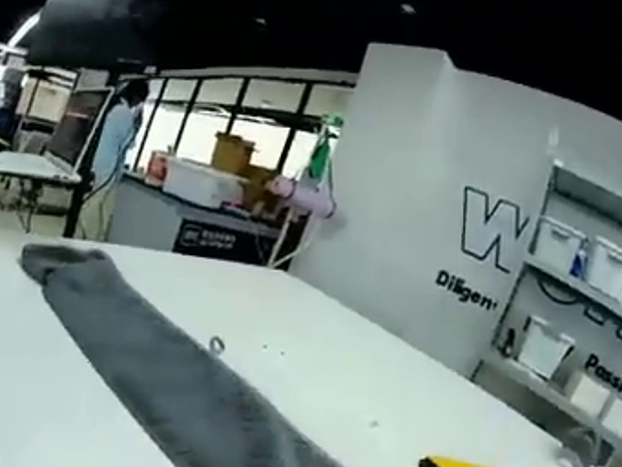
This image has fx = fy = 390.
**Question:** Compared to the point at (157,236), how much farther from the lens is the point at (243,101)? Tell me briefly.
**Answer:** About 7.8 feet further away.

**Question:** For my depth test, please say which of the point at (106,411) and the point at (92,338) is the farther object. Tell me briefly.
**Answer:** The point at (92,338), I'd say.

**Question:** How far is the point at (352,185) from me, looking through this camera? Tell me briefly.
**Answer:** 10.1 feet from the camera.

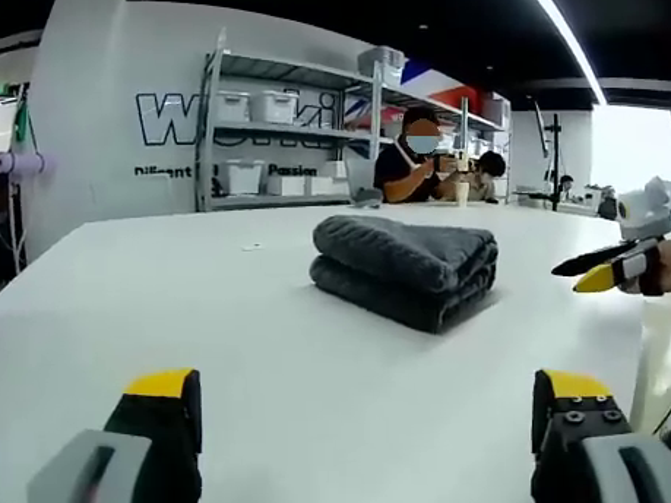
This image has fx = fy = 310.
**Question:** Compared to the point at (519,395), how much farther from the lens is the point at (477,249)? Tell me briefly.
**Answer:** About 0.4 feet further away.

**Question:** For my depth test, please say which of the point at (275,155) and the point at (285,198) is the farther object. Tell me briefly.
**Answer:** The point at (275,155), I'd say.

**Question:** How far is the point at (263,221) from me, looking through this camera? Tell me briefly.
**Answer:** 2.9 feet from the camera.

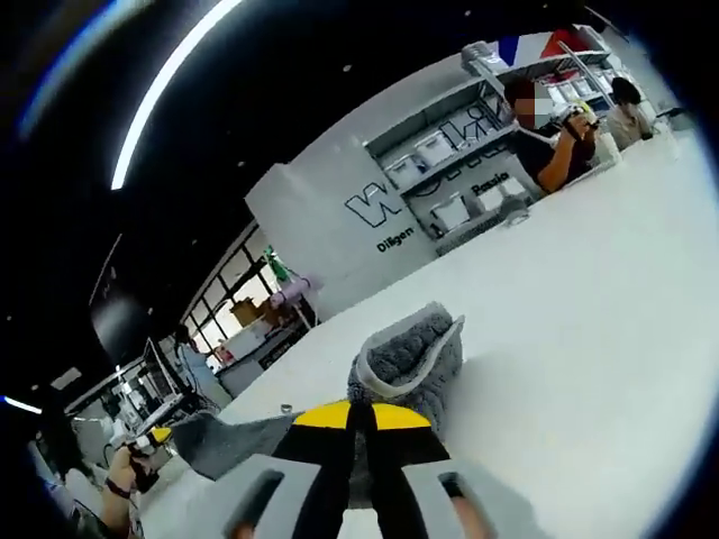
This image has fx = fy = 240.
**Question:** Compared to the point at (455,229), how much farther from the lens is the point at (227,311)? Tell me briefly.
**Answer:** About 9.0 feet further away.

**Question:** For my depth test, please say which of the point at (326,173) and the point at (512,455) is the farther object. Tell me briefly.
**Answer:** The point at (326,173), I'd say.

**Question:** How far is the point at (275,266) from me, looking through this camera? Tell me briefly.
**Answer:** 8.5 feet from the camera.

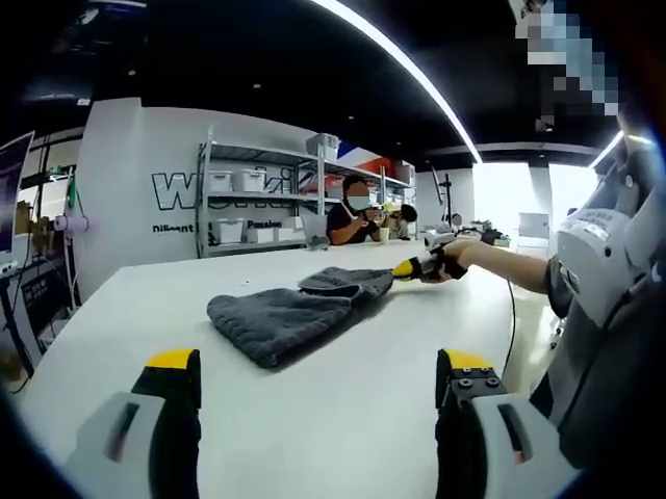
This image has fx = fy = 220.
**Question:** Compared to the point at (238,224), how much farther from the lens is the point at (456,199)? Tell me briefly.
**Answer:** About 10.1 feet further away.

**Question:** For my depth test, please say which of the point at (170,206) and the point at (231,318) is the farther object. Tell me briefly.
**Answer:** The point at (170,206), I'd say.

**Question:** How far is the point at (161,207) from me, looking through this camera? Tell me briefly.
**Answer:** 6.7 feet from the camera.

